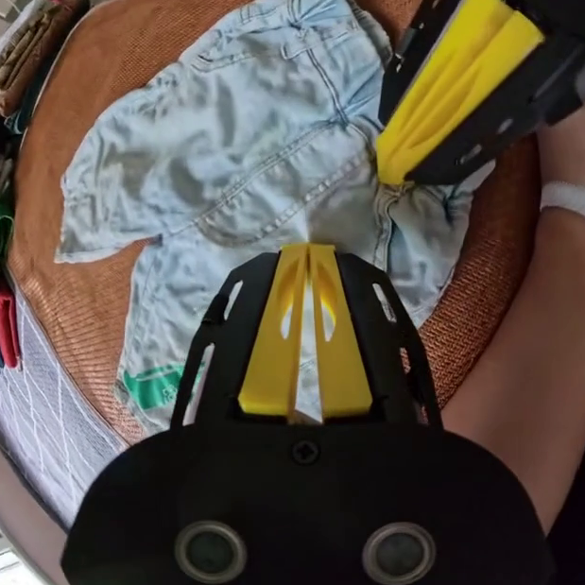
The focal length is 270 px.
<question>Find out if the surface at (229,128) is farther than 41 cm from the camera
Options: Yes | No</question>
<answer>No</answer>
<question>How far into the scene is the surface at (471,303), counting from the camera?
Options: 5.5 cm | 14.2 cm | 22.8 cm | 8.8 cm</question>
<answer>22.8 cm</answer>
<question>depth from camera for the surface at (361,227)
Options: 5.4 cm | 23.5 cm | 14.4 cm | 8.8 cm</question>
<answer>23.5 cm</answer>
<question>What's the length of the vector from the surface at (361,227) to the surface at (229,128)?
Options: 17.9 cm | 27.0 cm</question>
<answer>17.9 cm</answer>
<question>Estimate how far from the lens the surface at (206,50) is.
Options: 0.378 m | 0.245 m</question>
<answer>0.245 m</answer>
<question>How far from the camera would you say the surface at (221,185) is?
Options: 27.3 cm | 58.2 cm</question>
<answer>27.3 cm</answer>
